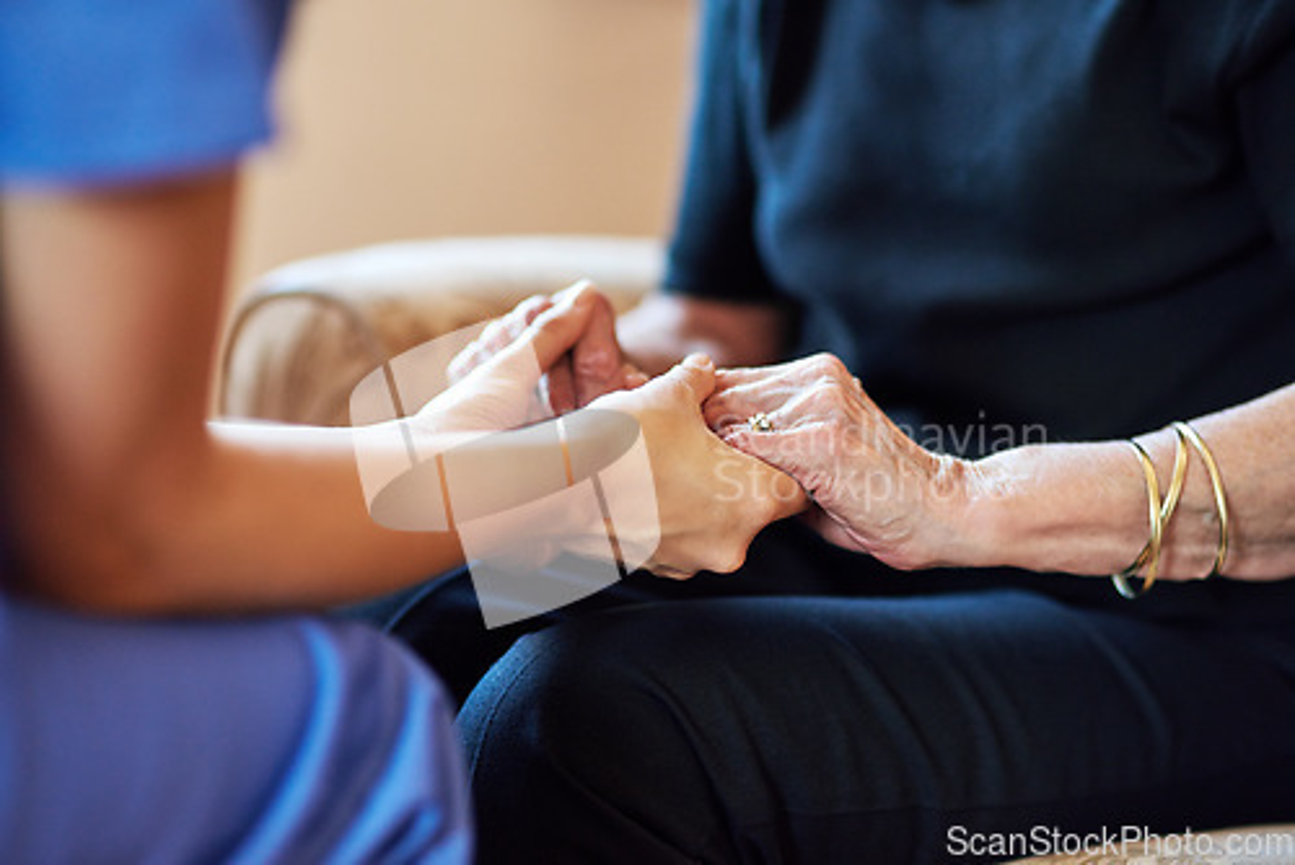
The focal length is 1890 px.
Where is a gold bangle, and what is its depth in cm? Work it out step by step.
Position in the image: (1218, 495)
Opposite edges: (1190, 426), (1221, 573)
Size in the image = sqrt((1221 - 1190)^2 + (573 - 426)^2) = 150 px
Actual size ≈ 6.7 cm
Distance from the camera = focal length * actual size / size in the image = 1890 * 6.7 / 150 = 84.4 cm
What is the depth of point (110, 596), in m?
0.650
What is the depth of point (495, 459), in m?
0.761
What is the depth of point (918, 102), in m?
0.977
